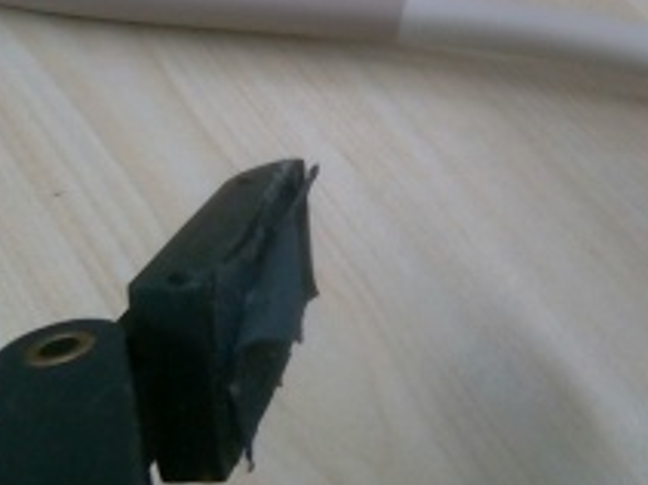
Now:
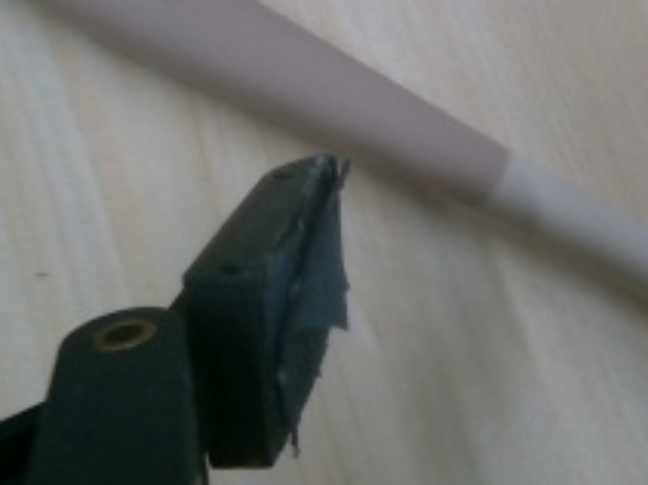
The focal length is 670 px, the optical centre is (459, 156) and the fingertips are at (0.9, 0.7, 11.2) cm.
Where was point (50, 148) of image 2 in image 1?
[37, 104]
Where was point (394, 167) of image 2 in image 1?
[318, 25]
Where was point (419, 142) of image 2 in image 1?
[333, 2]
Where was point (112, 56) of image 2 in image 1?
[68, 26]
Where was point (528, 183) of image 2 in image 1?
[430, 4]
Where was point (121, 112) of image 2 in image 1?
[87, 64]
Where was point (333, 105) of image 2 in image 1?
out of view
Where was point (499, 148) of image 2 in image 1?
out of view
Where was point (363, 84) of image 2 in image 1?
out of view
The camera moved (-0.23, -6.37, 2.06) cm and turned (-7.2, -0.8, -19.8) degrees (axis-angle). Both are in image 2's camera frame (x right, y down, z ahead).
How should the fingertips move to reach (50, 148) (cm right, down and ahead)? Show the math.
Match in image 1: (37, 104)
Lens distortion: small
With the camera's turn undone = (37, 104) rotated by (7.2, 0.8, 19.8) degrees = (95, -122)
Parallax in y = -122 - 148 = -270 px
Pixels from centre = -122 - 156 = -278 px
Depth = (focal length * move down - pixels from centre * move ahead) / parallax = (670 * (-6.37) - (-278) * 2.06) / (-270) = (-4267.9 - (-572.68)) / (-270) = -3695.22 / (-270) = 13.7 cm
Right of the camera = (x - centre x) * depth / focal length = (50 - 459) * 13.7 / 670 = -8.4 cm
Down from the camera = (y - centre y) * depth / focal length = (148 - 156) * 13.7 / 670 = -0.2 cm
From the fingertips = (right, down, depth) - fingertips = (-8.4, -0.2, 13.7) - (0.9, 0.7, 11.2) = (-9.3, -0.9, 2.5) cm
Between the fingers? no
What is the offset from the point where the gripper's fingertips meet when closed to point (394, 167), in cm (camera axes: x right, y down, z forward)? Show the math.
Match in image 1: (318, 25)
Lens distortion: small
With the camera's turn undone = (318, 25) rotated by (7.2, 0.8, 19.8) degrees = (392, -104)
Parallax in y = -104 - 167 = -271 px
Pixels from centre = -104 - 156 = -260 px
Depth = (focal length * move down - pixels from centre * move ahead) / parallax = (670 * (-6.37) - (-260) * 2.06) / (-271) = (-4267.9 - (-535.6)) / (-271) = -3732.3 / (-271) = 13.8 cm
Right of the camera = (x - centre x) * depth / focal length = (394 - 459) * 13.8 / 670 = -1.3 cm
Down from the camera = (y - centre y) * depth / focal length = (167 - 156) * 13.8 / 670 = 0.2 cm
From the fingertips = (right, down, depth) - fingertips = (-1.3, 0.2, 13.8) - (0.9, 0.7, 11.2) = (-2.2, -0.5, 2.6) cm
Between the fingers? no
